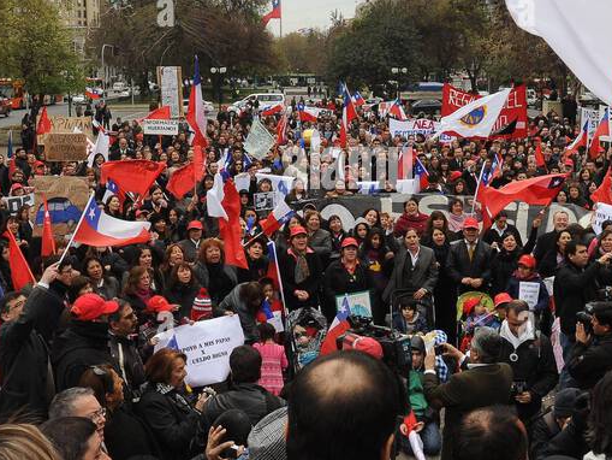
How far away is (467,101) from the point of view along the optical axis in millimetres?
20388

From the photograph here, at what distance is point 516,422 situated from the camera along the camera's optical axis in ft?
9.59

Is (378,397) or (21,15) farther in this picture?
(21,15)

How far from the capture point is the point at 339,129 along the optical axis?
3048 cm

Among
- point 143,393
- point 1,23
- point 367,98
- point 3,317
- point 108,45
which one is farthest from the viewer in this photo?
point 108,45

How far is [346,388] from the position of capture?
7.46ft

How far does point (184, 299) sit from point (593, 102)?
3387 cm

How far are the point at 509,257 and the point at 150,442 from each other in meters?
6.55

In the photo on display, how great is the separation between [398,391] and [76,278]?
230 inches

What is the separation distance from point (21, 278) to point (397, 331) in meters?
3.53

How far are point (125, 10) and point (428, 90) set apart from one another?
25397 millimetres

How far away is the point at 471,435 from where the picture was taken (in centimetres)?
288

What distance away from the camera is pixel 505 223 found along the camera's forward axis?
1145cm

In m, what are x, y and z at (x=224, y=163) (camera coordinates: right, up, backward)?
(-1.05, 0.87, -11.93)

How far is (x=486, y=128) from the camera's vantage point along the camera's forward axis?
698 inches

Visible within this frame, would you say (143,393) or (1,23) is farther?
(1,23)

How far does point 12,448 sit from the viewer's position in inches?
106

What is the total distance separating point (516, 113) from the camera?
70.9ft

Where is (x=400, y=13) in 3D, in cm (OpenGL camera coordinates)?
(765, 1724, -7240)

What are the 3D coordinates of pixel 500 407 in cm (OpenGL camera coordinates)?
(67, -61, -309)

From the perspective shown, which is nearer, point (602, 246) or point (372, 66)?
point (602, 246)

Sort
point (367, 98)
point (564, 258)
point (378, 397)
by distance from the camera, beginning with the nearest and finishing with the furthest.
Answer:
point (378, 397), point (564, 258), point (367, 98)

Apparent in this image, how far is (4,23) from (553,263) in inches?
1163
